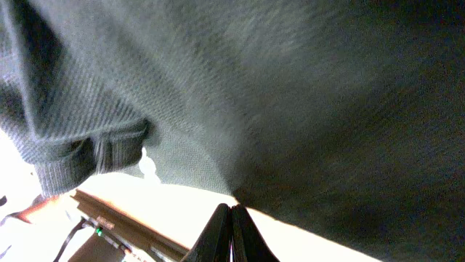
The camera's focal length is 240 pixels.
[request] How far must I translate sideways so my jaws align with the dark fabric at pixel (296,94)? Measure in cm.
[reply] Right by 1.8 cm.
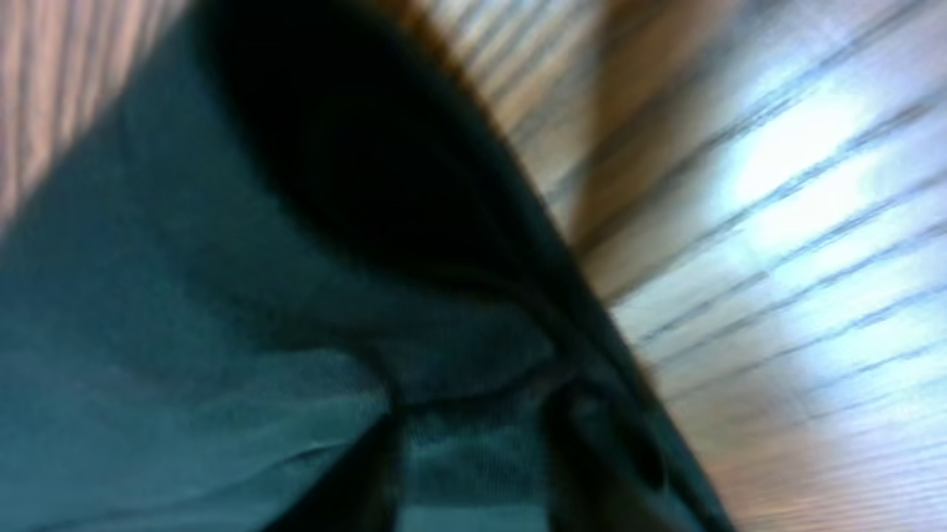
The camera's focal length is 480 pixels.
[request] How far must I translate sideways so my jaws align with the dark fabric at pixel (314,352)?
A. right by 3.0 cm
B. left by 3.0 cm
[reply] B.
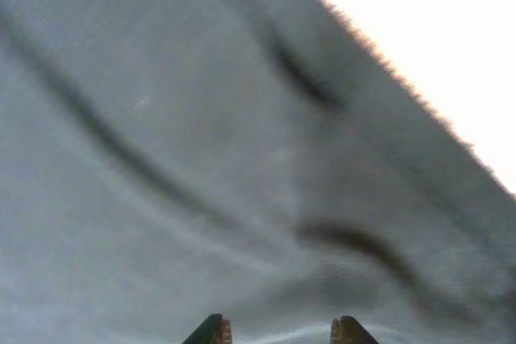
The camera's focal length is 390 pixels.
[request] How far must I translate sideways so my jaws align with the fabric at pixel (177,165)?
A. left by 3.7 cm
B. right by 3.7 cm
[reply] A.
